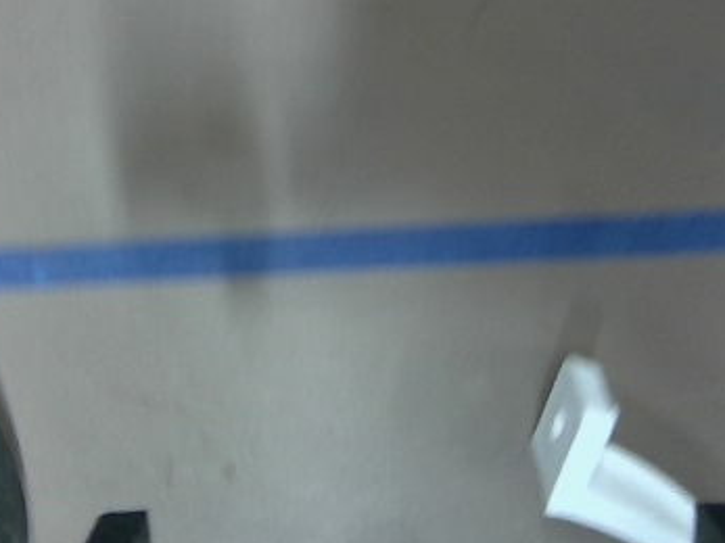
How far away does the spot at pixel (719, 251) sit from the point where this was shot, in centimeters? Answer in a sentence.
Seen from the camera, the spot at pixel (719, 251) lies at a depth of 21.8 centimeters.

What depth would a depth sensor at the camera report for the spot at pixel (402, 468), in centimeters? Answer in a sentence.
From the viewpoint of this photo, the spot at pixel (402, 468) is 23.9 centimeters away.

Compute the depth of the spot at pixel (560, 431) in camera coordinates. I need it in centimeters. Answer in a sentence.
The spot at pixel (560, 431) has a depth from the camera of 21.7 centimeters.

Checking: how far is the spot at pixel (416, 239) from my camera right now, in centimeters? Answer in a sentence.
From the look of it, the spot at pixel (416, 239) is 21.6 centimeters from the camera.

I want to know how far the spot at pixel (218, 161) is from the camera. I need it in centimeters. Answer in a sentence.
The picture puts the spot at pixel (218, 161) at a depth of 20.9 centimeters.

